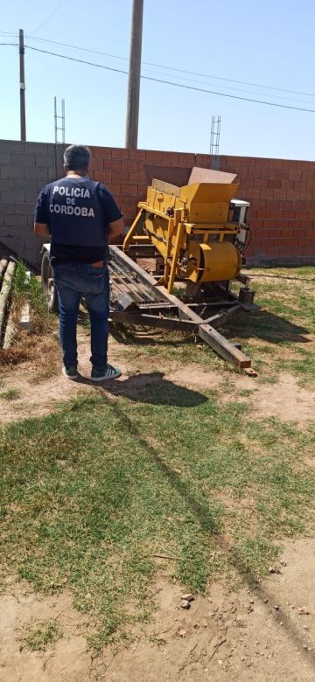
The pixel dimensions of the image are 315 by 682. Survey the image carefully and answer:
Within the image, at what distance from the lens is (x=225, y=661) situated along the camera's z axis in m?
2.13

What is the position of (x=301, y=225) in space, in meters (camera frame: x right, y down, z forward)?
(3.12, -2.51, 11.35)

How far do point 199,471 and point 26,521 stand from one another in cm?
111

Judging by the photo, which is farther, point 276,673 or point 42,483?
point 42,483

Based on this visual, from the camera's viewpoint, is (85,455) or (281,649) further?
(85,455)

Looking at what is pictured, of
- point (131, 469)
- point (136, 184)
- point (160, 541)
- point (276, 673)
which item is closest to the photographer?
point (276, 673)

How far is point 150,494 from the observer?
306 cm

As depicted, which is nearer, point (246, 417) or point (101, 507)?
point (101, 507)

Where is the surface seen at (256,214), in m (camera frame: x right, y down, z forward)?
(2.05, -2.61, 10.83)

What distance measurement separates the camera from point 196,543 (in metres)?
2.72

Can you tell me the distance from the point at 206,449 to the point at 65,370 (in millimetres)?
1602

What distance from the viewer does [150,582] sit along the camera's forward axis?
97.3 inches

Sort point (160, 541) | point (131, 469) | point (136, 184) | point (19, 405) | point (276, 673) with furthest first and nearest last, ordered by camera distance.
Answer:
point (136, 184) > point (19, 405) > point (131, 469) > point (160, 541) > point (276, 673)

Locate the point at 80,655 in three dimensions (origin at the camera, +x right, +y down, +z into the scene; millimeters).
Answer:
(-307, 1262, 2102)

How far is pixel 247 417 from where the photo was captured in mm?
4133

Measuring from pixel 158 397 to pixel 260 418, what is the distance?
0.84 meters

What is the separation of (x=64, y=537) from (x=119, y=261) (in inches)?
200

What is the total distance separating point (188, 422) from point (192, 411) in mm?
202

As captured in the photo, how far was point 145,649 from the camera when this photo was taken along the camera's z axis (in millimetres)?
2152

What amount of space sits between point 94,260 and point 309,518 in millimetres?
2528

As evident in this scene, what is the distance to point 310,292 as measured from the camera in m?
8.55

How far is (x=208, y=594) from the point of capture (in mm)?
2439

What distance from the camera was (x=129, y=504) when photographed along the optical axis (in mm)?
2961
